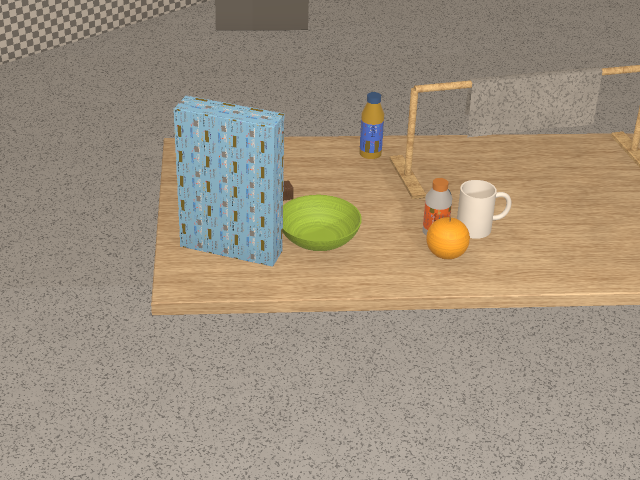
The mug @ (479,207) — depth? Depth: 2.23 m.
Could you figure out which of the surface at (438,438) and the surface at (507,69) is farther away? The surface at (507,69) is more distant.
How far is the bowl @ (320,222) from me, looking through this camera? It's 2.29 m away.
